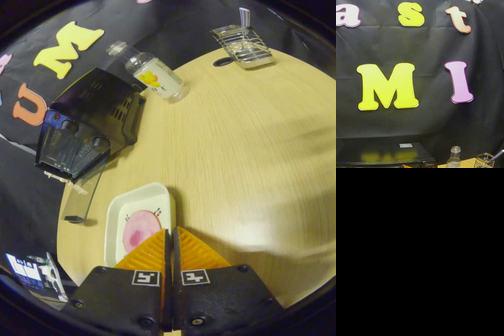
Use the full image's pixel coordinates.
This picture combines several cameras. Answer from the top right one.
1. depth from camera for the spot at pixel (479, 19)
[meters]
1.142 meters
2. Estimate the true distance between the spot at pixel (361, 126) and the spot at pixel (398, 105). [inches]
9.8 inches
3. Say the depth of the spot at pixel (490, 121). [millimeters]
1013 millimeters
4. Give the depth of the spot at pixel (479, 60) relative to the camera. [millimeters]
1084 millimeters
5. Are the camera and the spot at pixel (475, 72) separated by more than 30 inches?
Yes
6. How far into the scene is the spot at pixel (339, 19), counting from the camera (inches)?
33.2 inches
